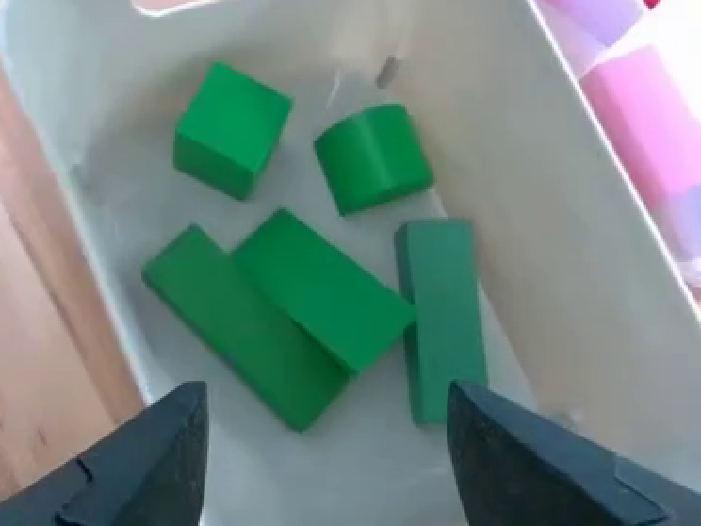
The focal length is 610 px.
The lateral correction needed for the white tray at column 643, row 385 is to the right.
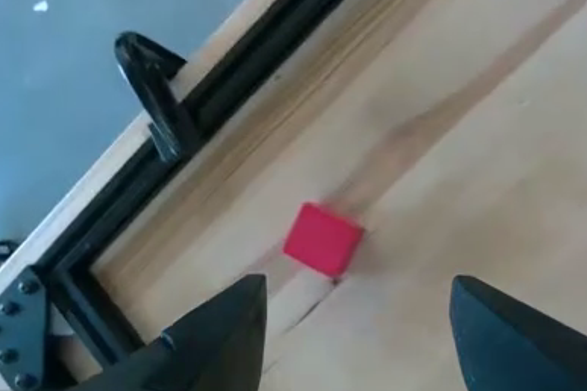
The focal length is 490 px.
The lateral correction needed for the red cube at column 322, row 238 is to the left.
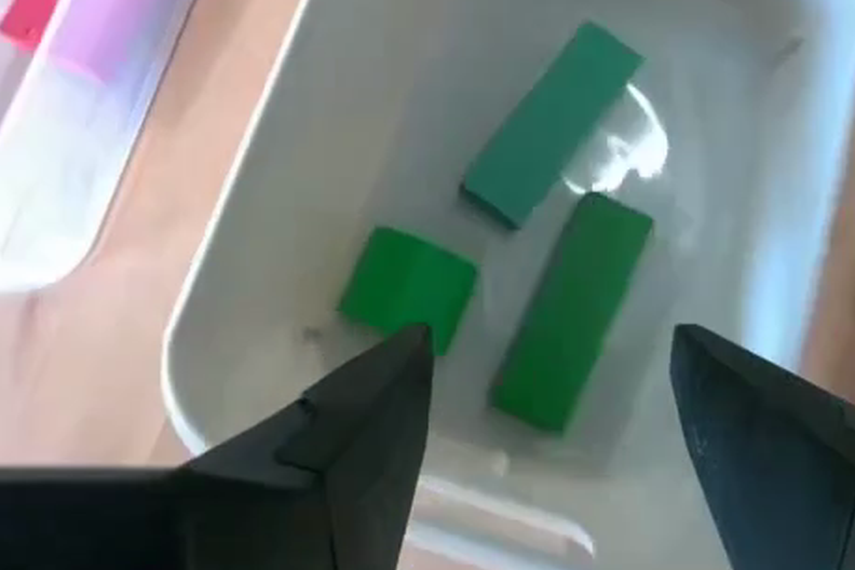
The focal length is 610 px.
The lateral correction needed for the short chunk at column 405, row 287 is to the left.
